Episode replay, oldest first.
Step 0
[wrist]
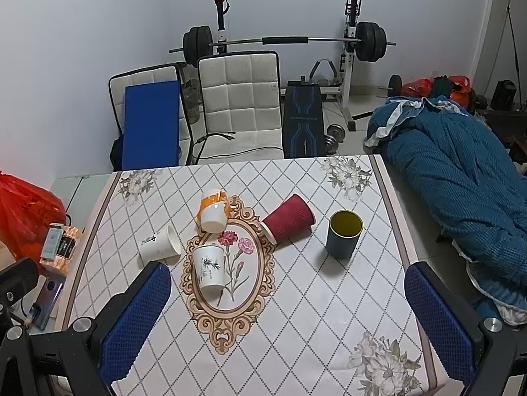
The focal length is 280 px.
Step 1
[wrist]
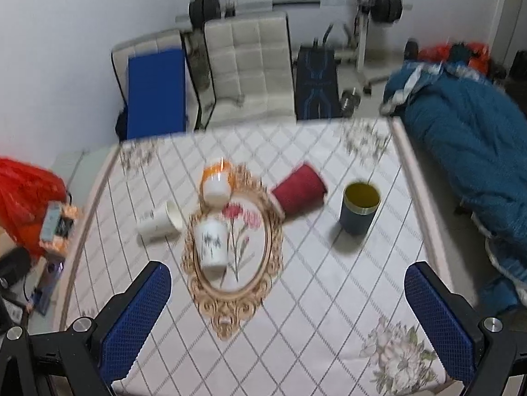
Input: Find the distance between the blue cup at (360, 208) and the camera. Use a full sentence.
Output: The distance between the lens and the blue cup at (360, 208) is 0.510 metres.
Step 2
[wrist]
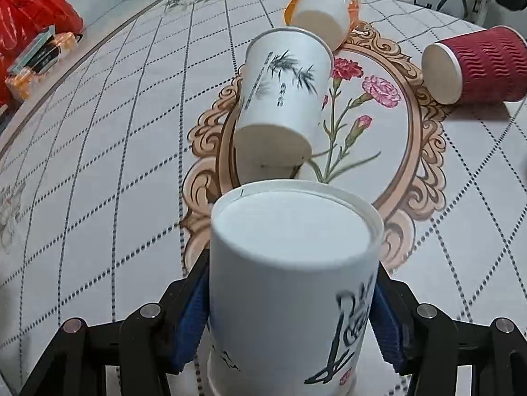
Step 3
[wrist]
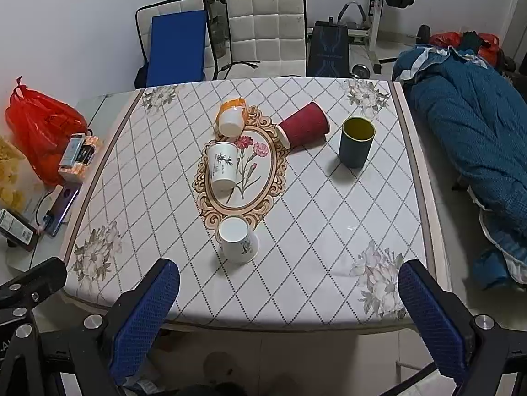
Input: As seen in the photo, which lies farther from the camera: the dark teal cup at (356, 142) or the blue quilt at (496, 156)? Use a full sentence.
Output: Of the dark teal cup at (356, 142) and the blue quilt at (496, 156), the one farther from the camera is the blue quilt.
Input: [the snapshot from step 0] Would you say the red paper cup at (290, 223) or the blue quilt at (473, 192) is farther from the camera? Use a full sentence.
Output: Of the two, the red paper cup at (290, 223) and the blue quilt at (473, 192), the farther is the blue quilt.
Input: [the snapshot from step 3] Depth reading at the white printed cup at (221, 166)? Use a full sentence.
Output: The white printed cup at (221, 166) is at a depth of 0.606 metres.
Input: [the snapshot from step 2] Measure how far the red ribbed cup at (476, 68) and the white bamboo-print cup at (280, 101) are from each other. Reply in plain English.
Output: Straight-line distance, the red ribbed cup at (476, 68) to the white bamboo-print cup at (280, 101): 0.190 metres.
